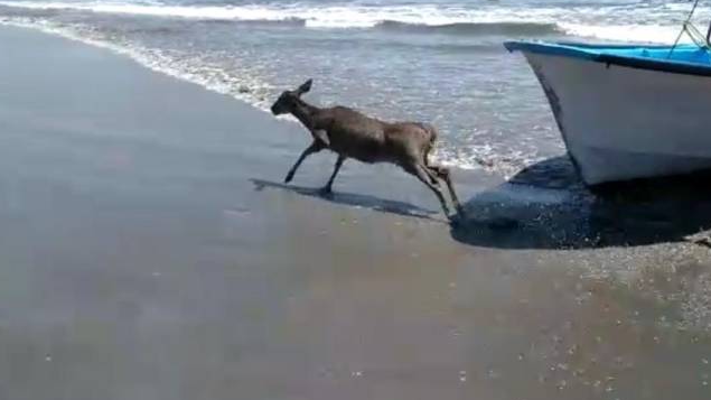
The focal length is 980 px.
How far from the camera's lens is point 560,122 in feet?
26.8

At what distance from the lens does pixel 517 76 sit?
13.5m

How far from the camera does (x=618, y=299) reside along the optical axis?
5767mm

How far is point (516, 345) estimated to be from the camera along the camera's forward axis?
16.4 ft

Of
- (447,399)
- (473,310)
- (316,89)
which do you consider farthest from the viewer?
(316,89)

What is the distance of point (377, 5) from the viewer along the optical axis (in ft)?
110

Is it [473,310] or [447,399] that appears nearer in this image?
[447,399]

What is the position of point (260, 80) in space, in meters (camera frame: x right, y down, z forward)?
(-1.28, -1.61, 13.15)

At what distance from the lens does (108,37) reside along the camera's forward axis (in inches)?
764

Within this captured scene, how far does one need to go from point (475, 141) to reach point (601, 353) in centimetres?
493

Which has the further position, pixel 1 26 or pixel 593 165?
pixel 1 26

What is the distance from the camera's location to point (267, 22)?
25.0 m

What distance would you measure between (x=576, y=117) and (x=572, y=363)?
363 cm

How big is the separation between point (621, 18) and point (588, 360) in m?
22.2

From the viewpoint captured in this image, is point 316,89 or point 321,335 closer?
point 321,335

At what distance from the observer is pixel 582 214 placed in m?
7.64

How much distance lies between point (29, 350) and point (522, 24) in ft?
70.0

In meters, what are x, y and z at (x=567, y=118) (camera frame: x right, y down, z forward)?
(1.74, -0.67, 8.09)

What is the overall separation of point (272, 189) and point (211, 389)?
147 inches

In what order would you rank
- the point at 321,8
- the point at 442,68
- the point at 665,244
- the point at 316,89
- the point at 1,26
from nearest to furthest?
the point at 665,244 → the point at 316,89 → the point at 442,68 → the point at 1,26 → the point at 321,8

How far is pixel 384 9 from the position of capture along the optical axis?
100ft

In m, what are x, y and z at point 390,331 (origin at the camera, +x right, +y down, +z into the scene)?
(0.18, 0.68, 5.10)

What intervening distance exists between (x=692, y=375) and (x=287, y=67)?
35.0 feet
